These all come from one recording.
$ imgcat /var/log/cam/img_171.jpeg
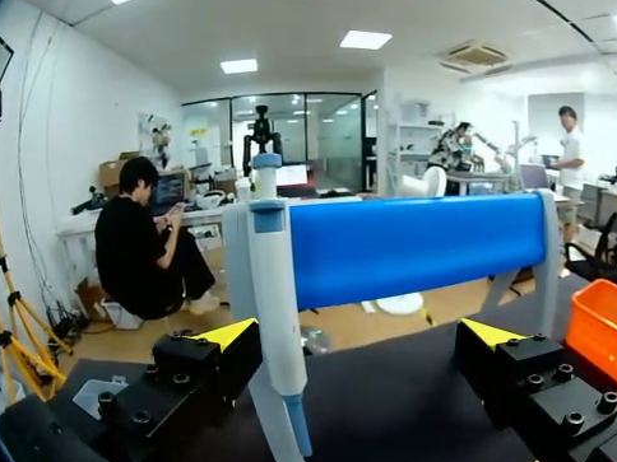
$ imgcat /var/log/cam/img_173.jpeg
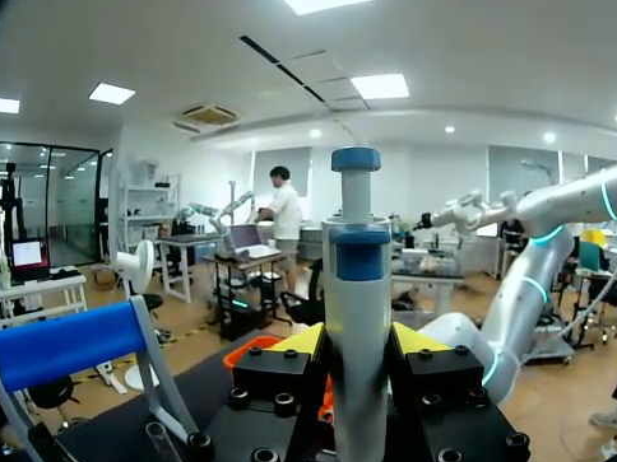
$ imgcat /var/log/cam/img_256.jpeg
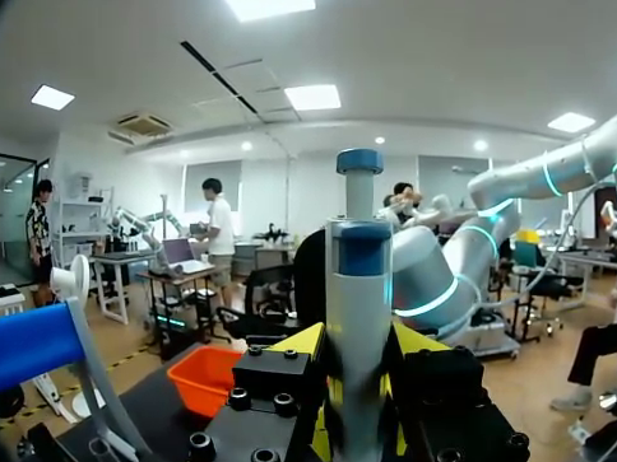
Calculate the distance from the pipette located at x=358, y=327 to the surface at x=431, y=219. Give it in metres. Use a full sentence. A straight line from the pipette located at x=358, y=327 to the surface at x=431, y=219 would be 1.64 meters long.
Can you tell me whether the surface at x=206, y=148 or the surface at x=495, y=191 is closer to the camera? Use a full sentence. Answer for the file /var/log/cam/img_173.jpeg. Of the surface at x=206, y=148 and the surface at x=495, y=191, the camera is closer to the surface at x=495, y=191.
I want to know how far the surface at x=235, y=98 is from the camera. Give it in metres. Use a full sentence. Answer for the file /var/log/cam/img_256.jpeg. The surface at x=235, y=98 lies at roughly 2.96 meters from the camera.
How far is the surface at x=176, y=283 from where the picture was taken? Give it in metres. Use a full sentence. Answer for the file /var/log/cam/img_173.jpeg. The camera is separated from the surface at x=176, y=283 by 3.71 meters.
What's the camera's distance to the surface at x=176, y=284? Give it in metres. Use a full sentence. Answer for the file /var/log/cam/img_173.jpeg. From where the picture was taken, the surface at x=176, y=284 is about 3.64 meters away.
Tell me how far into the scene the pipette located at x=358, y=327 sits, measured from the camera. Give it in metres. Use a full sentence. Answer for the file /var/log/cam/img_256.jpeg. The pipette located at x=358, y=327 has a depth from the camera of 0.09 meters.
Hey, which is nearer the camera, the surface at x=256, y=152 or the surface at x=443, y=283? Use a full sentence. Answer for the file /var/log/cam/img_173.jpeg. Between the surface at x=256, y=152 and the surface at x=443, y=283, the one that comes first in depth is the surface at x=443, y=283.
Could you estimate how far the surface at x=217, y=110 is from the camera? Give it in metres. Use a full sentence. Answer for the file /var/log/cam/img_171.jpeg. Relative to the camera, the surface at x=217, y=110 sits at a depth of 5.12 meters.
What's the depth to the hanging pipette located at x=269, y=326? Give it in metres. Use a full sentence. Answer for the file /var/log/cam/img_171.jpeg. In camera coordinates, the hanging pipette located at x=269, y=326 has a depth of 0.15 meters.
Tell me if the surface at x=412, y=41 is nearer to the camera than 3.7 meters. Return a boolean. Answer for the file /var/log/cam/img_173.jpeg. True
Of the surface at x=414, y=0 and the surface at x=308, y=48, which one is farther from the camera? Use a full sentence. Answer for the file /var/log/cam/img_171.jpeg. When the surface at x=308, y=48 and the surface at x=414, y=0 are compared by camera distance, the farther is the surface at x=308, y=48.
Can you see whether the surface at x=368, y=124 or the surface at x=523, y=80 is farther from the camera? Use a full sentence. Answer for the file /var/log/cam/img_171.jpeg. Out of the surface at x=368, y=124 and the surface at x=523, y=80, the one further from the camera is the surface at x=368, y=124.
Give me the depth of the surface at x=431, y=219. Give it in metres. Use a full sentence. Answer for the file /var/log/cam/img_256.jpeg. Measured from the camera, the surface at x=431, y=219 is 1.55 meters away.
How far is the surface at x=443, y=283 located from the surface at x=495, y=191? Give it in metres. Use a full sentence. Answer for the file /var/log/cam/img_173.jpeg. The straight-line distance between the surface at x=443, y=283 and the surface at x=495, y=191 is 3.81 meters.
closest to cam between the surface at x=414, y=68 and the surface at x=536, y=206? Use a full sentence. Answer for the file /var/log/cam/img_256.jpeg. Measured from the camera, the closer of the surface at x=414, y=68 and the surface at x=536, y=206 is the surface at x=414, y=68.
